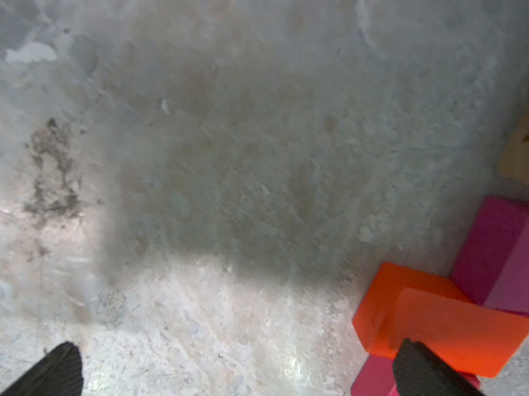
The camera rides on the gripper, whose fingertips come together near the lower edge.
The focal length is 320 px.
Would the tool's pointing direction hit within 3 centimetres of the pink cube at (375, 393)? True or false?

False

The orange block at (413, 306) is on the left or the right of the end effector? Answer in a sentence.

To bring the tool in line with the orange block at (413, 306), nudge it right.

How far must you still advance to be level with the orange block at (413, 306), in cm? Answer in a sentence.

In the gripper's forward direction, the gap from the tips to the orange block at (413, 306) measures 1.3 centimetres.

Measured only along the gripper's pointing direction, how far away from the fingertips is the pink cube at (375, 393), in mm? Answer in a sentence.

Looking down the gripper's axis, the fingertips are behind the pink cube at (375, 393) by 12 millimetres.

